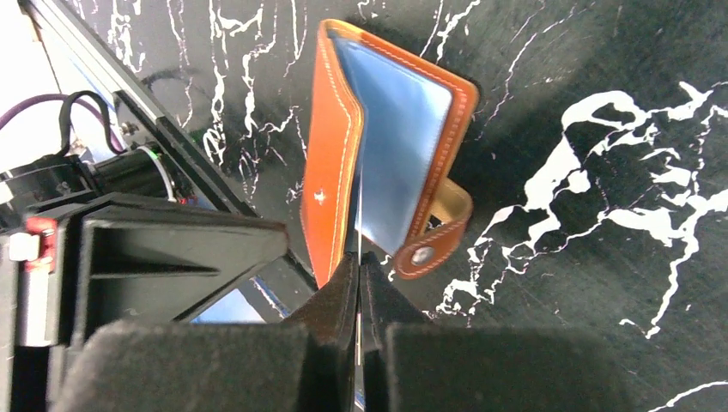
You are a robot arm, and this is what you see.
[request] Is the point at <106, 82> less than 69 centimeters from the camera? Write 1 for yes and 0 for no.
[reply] 1
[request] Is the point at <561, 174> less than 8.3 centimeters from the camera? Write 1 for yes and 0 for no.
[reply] 0
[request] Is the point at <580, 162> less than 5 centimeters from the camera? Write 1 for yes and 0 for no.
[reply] 0
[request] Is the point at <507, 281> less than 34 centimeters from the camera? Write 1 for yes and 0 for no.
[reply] 1
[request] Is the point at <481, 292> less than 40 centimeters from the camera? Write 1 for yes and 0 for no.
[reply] 1
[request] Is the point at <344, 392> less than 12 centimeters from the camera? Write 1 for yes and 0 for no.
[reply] 1
